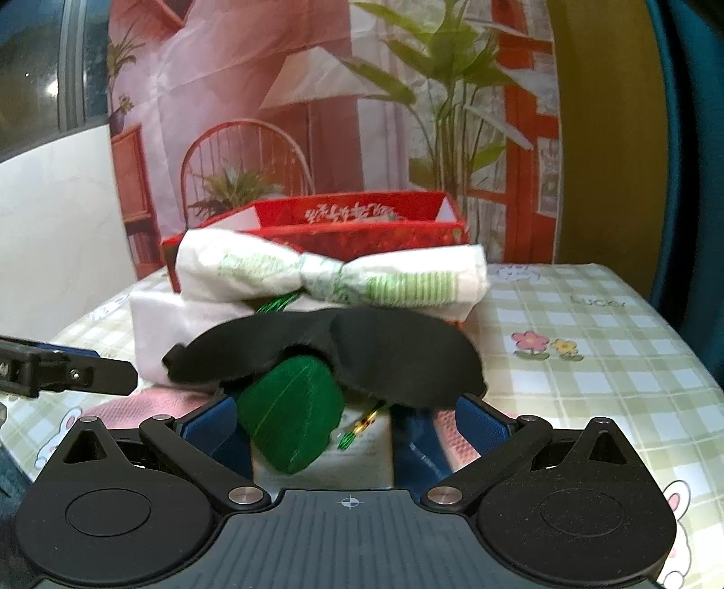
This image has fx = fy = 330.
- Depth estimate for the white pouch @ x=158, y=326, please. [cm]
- 25.7 centimetres
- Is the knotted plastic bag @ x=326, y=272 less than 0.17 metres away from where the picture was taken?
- no
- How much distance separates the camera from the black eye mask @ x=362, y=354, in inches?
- 7.6 inches
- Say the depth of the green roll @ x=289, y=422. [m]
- 0.164 metres
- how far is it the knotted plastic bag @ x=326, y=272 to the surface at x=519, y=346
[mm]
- 216 millimetres
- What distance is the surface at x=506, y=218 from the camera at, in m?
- 0.580 metres
